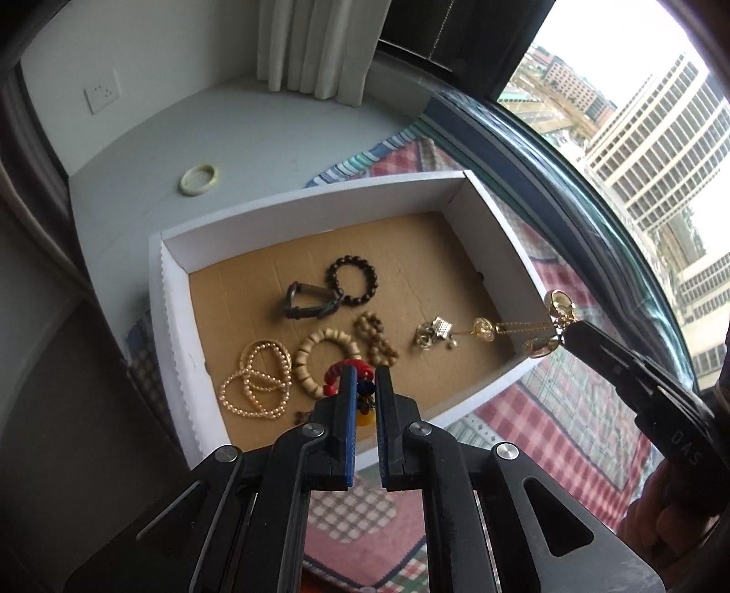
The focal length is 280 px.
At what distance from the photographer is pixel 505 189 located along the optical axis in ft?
1.78

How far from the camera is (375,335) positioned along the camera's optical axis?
14.04 inches

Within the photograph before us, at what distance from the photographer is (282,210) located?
1.060 feet

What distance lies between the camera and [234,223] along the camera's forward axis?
0.30 m

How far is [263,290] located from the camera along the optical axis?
358 millimetres

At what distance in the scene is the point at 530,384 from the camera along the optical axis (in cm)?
39.3

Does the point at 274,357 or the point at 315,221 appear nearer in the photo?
the point at 274,357

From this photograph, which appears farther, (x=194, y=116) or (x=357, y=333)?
(x=194, y=116)

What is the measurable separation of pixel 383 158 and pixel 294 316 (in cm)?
35.1

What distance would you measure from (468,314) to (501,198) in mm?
308

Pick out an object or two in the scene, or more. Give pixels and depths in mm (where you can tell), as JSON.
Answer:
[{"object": "gold bead string", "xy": [260, 381]}, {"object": "white box", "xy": [320, 205], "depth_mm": 346}, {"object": "curtain", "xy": [315, 46]}, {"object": "red bead bracelet", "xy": [347, 367]}, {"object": "black bead bracelet", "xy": [352, 279]}, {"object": "pale green bangle", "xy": [200, 179]}]

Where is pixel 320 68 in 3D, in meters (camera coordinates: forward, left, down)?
(0.494, 0.100, -0.556)

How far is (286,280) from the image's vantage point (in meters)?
0.37

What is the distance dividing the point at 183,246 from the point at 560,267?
67.7cm

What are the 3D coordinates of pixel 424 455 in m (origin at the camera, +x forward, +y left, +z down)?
(0.066, -0.016, 0.041)

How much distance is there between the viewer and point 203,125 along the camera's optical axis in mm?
476

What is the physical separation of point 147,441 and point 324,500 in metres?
0.24

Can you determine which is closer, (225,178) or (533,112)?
(225,178)
